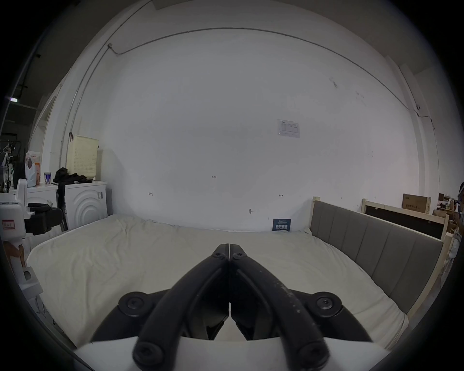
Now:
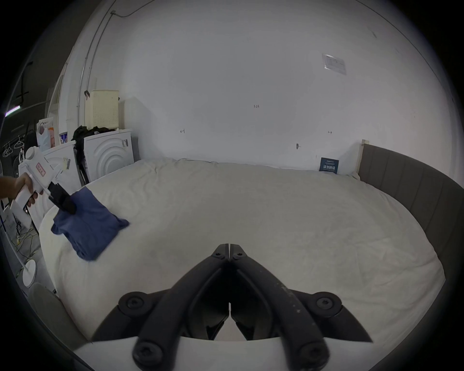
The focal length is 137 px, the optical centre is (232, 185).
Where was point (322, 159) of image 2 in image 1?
[275, 219]
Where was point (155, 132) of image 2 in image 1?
[127, 190]
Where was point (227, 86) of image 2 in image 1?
[190, 156]
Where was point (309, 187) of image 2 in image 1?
[253, 253]
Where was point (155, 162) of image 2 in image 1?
[126, 220]
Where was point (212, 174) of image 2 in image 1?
[172, 241]
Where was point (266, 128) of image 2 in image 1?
[222, 197]
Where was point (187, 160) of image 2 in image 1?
[154, 222]
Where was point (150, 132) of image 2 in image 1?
[123, 188]
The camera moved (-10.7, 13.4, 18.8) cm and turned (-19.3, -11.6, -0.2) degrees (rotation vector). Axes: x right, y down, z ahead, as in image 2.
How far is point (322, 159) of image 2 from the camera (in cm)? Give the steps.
Match in image 1: (275, 219)
Lens distortion: too large to triangulate
Estimated depth ≈ 95.8 cm
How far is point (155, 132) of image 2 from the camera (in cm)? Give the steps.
Match in image 1: (127, 190)
Lens distortion: too large to triangulate
Estimated depth ≈ 118.4 cm
